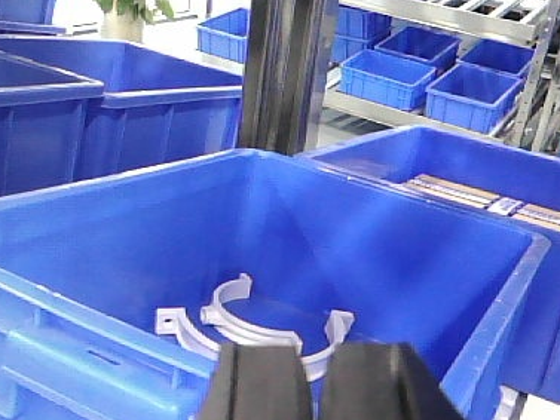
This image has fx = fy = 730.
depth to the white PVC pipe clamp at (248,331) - 0.70 metres.
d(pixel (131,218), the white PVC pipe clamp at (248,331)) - 0.17 metres.
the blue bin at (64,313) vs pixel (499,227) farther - Pixel (499,227).
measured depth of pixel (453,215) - 0.68 metres.
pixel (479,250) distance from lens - 0.67 metres.
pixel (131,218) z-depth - 0.60 metres.
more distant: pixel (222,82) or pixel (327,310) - Pixel (222,82).
